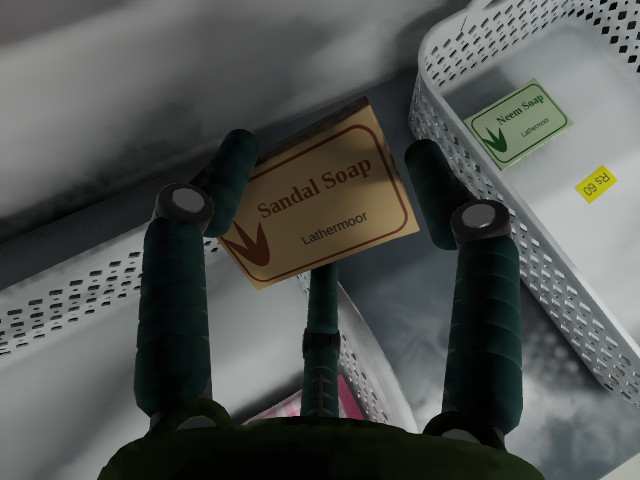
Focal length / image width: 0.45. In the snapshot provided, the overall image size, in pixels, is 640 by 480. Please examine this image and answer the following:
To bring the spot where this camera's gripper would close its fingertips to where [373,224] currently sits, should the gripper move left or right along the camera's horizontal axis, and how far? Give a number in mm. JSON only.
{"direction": "right", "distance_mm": 19}

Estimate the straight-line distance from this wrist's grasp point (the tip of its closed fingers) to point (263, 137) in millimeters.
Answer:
187

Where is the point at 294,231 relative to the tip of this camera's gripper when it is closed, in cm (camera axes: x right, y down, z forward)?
(-1.5, 1.2, 0.2)

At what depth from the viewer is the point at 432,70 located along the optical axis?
0.866 ft

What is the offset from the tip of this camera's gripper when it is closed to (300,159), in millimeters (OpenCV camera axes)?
(-11, -15, -14)

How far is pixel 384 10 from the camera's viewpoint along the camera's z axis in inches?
8.91

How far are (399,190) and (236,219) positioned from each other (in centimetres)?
6.9

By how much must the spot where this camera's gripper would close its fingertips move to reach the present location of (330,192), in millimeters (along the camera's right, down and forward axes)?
(0, -3, -9)

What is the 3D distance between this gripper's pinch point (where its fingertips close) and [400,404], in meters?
0.108

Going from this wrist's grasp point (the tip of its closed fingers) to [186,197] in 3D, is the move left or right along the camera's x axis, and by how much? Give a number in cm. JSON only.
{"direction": "left", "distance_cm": 3.9}

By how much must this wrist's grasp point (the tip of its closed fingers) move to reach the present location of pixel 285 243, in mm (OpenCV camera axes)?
(-19, 17, 6)

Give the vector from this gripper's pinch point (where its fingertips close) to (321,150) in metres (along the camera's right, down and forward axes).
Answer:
(-0.003, -0.017, -0.017)

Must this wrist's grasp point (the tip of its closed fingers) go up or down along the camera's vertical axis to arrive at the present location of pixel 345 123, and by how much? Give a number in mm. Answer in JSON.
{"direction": "up", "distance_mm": 25}

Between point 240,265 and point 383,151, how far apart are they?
0.082 metres

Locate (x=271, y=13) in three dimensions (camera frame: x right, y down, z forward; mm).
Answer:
(-30, -140, 187)

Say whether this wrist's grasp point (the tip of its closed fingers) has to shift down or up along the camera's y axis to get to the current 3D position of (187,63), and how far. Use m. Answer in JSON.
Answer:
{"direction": "up", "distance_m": 0.096}

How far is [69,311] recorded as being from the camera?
0.223 m

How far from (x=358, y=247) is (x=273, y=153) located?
0.175 ft

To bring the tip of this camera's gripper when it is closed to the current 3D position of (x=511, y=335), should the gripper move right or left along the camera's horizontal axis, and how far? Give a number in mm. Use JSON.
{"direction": "right", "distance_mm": 35}

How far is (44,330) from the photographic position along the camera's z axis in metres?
0.229
